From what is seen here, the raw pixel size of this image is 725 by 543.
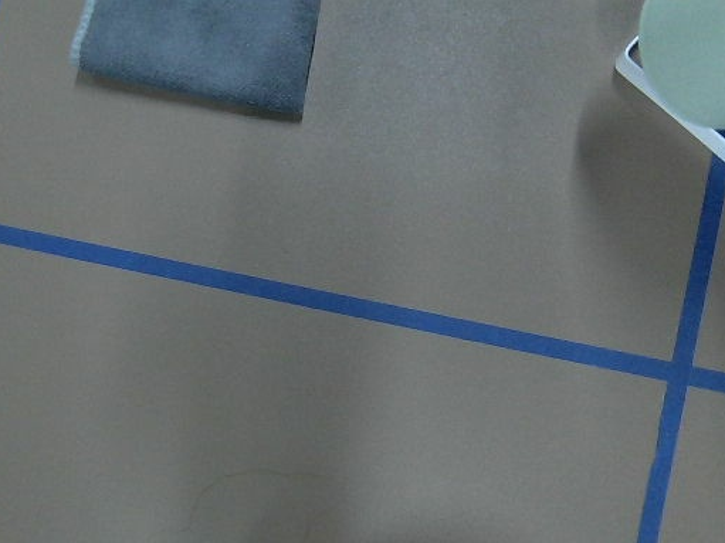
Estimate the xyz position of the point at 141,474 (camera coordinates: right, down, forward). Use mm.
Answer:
(-117, 107, 338)

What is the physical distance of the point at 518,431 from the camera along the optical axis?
1.109 ft

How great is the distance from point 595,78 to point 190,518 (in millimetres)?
312

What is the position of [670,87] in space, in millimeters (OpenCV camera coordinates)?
(129, -77, 285)

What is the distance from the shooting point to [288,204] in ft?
1.140

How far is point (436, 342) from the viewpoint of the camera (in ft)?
1.121

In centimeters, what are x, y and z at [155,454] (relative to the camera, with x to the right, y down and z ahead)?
(-10.9, 9.7, 33.9)

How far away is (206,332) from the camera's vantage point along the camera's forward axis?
34.3 cm

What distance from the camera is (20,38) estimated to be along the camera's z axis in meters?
0.355

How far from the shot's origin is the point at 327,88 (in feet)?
1.154

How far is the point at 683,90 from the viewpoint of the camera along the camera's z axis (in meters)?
0.282

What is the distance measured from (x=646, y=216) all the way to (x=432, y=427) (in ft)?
0.507

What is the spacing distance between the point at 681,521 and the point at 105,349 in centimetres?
30.9

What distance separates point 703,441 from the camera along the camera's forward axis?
337 mm

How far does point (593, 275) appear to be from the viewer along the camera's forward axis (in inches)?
13.52

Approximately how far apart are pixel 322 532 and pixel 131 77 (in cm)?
26.0

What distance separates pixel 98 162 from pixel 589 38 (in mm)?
268

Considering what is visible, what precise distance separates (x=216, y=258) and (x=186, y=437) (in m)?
0.096
